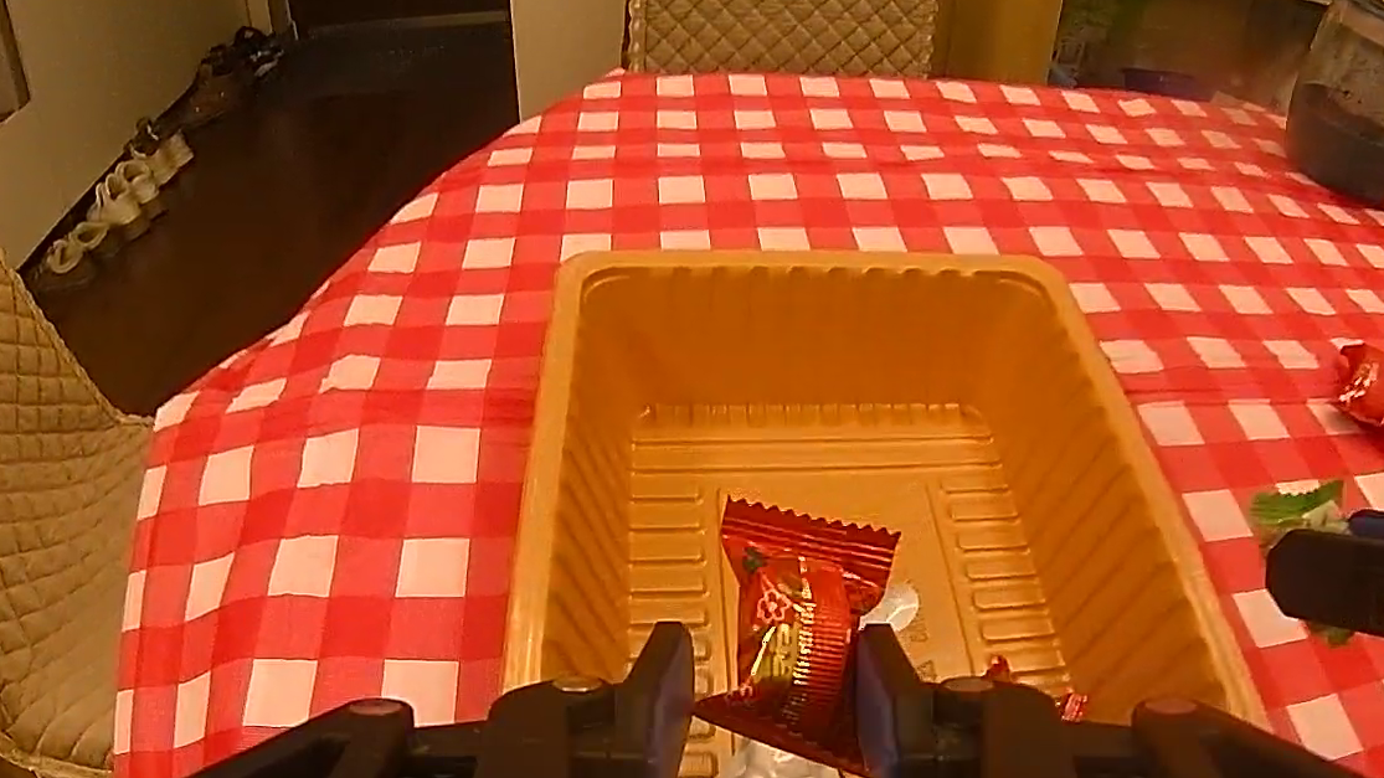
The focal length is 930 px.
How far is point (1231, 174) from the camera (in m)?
0.63
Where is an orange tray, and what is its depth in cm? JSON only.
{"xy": [929, 398], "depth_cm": 41.4}
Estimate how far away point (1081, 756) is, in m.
0.09
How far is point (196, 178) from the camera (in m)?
2.04
